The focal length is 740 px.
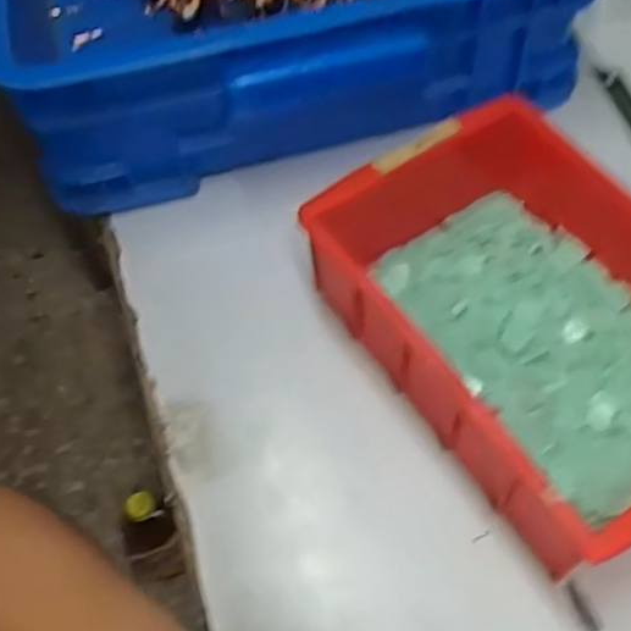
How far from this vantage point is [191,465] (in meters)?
0.35

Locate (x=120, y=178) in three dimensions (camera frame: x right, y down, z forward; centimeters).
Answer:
(-10.8, -7.5, 41.5)

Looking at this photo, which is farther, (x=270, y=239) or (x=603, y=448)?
(x=270, y=239)

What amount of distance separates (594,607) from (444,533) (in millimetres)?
67

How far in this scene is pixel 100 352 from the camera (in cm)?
120.7

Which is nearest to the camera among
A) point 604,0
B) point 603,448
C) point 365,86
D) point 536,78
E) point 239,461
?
point 603,448

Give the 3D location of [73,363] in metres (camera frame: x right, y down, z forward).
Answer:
(-0.393, 0.079, 1.205)

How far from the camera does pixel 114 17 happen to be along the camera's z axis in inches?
21.14

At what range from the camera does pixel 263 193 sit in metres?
0.44

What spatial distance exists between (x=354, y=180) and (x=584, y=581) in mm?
204

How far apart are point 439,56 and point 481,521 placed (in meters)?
0.24

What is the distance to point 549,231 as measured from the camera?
386mm

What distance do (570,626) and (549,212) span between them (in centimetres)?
20.6

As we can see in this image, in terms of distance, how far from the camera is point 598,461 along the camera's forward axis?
31.5cm

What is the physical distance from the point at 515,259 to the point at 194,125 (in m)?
0.18

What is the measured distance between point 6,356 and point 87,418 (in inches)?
7.35

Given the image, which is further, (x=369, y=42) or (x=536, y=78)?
(x=536, y=78)

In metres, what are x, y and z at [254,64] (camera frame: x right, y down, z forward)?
(-0.030, -0.122, 0.371)

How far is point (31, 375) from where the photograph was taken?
119.7 centimetres

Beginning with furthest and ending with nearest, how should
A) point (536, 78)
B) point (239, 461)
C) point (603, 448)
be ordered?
1. point (536, 78)
2. point (239, 461)
3. point (603, 448)

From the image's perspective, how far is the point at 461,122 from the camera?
14.41 inches

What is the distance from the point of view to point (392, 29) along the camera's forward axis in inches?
14.94

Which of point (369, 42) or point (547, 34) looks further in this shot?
point (547, 34)
